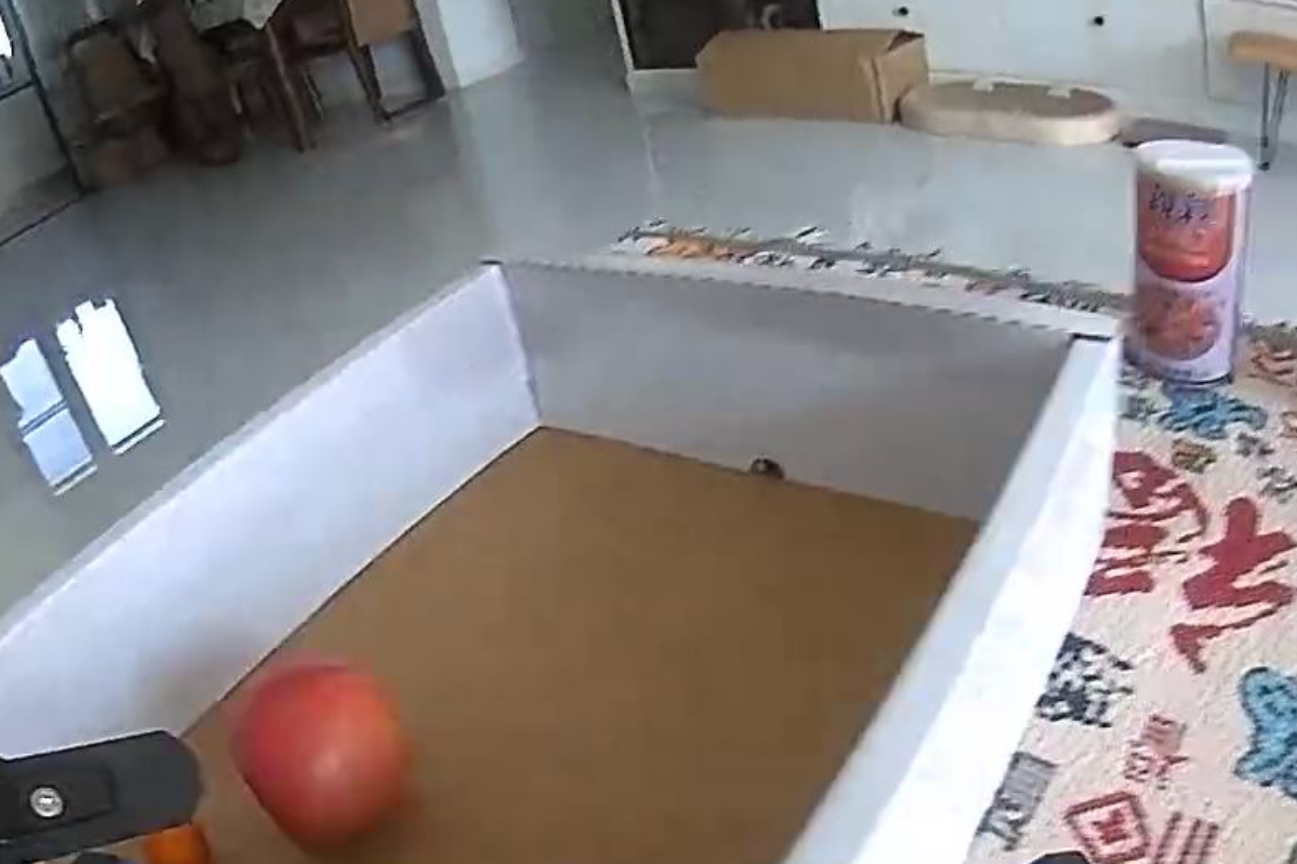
Q: Judging by the image, how wide do you think the red apple at (315, 741) is in m? Tell me briefly.
A: Just about 0.056 meters.
Q: How distant is the white box at (891, 392) from the red apple at (315, 741) in m? Answer in a sentence.
A: It comes to 0.263 meters.
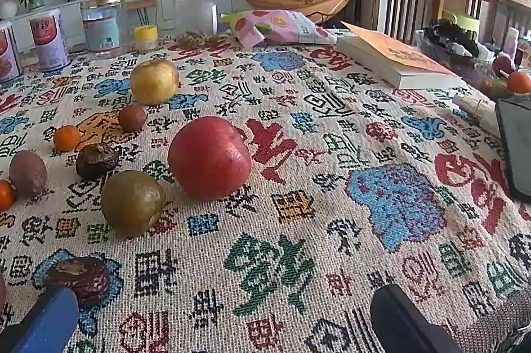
Q: Judging by the image, how wide do you think the red pomegranate at (209, 157) is in m? Tell me briefly.
A: Just about 0.060 meters.
Q: How distant is the red pomegranate at (209, 157) from the book at (406, 68) in m? Answer in a sentence.
A: It comes to 0.384 meters.
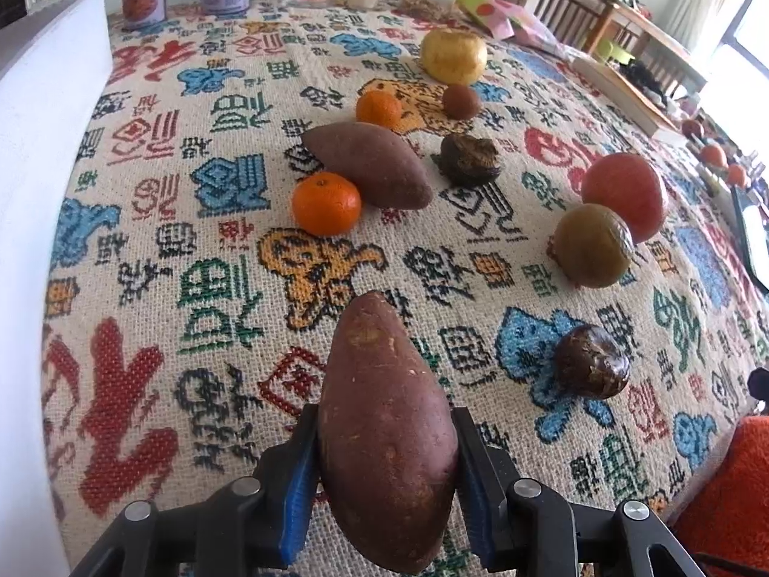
Q: Judging by the image, how wide do you think the sweet potato at (387, 434) is in m? Tell me briefly.
A: Just about 0.038 meters.
Q: How distant is the dull olive-green round fruit at (592, 245) from the wrinkled dark fruit at (592, 363) in m? Answer in a sentence.
A: It comes to 0.069 meters.
